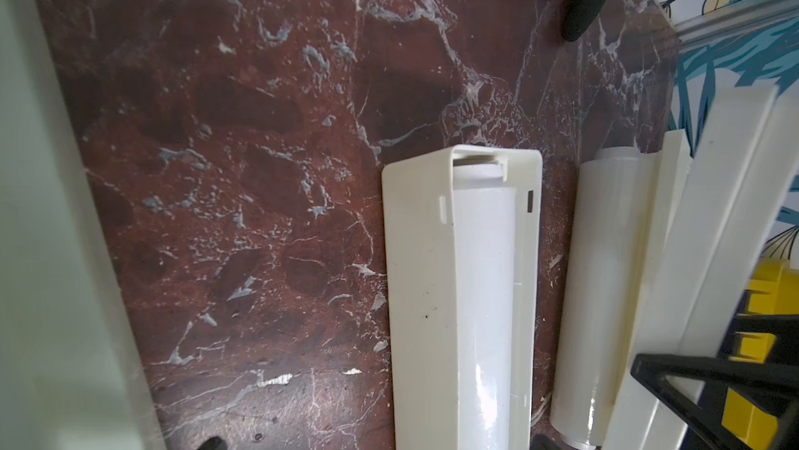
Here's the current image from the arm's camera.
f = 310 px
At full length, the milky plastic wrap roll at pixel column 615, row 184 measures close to 32.2 cm.
